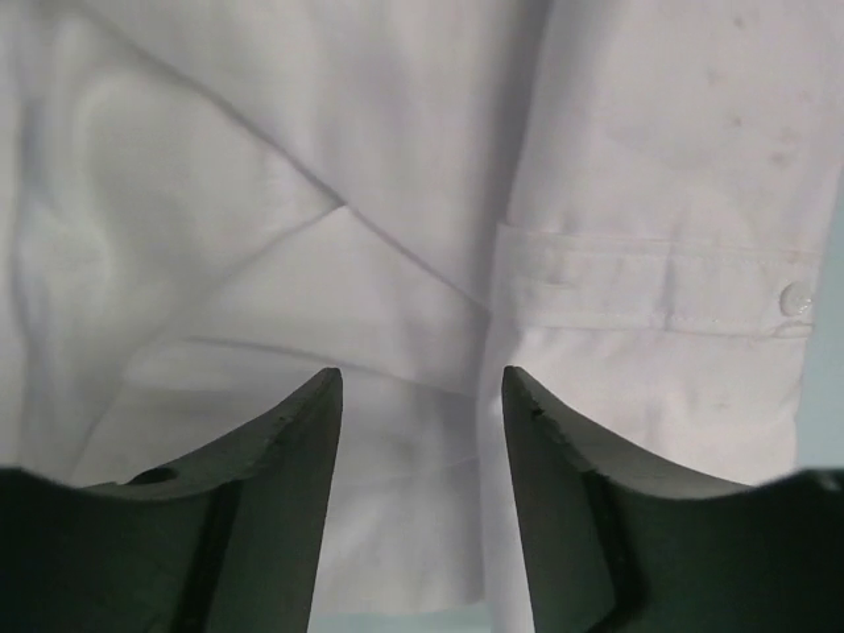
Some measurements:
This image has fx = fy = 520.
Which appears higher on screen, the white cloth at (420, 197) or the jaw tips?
The white cloth at (420, 197).
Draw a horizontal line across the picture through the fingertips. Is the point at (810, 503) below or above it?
Below.
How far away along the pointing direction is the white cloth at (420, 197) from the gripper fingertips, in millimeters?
About 51 mm.
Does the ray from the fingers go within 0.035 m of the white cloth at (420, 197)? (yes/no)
Yes.
